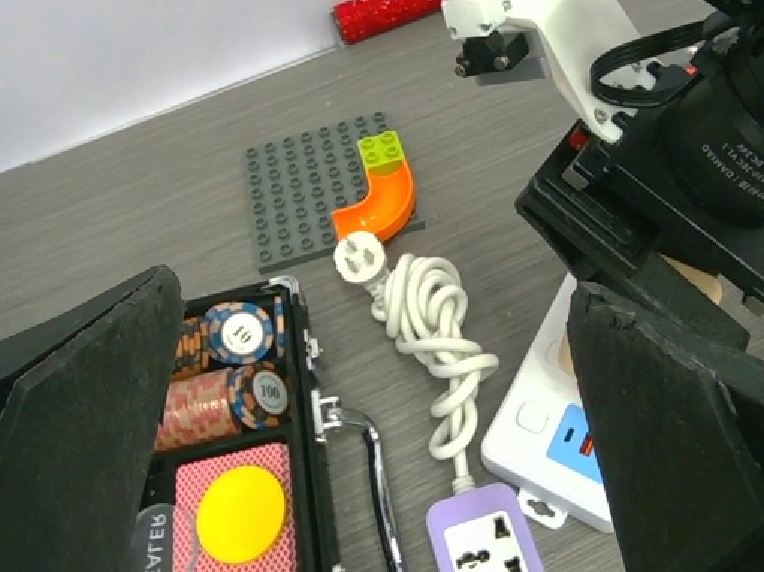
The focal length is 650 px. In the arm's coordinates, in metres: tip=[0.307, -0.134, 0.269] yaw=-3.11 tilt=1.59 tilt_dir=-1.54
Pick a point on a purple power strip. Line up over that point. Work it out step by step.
Purple power strip: pixel (488, 501)
Spot straight below the gripper: (456, 550)
Error right in the image ≈ 0.018 m
Error up in the image ≈ 0.022 m
Image right, in the arm's axes = (cos(yaw), sin(yaw)) = (cos(-3.11), sin(-3.11)) = (-1.000, -0.032)
Image up, in the arm's axes = (-sin(yaw), cos(yaw)) = (0.032, -1.000)
Move = error right · image right + error up · image up = 0.018 · (-1.000, -0.032) + 0.022 · (0.032, -1.000) = (-0.017, -0.023) m
Goal = tip + move = (0.307, -0.134) + (-0.017, -0.023) = (0.290, -0.157) m
Length of the move = √((-0.017)² + (-0.023)²) = 0.029 m
Lined up already (within 0.02 m)? 0.029 ≥ 0.02, so no
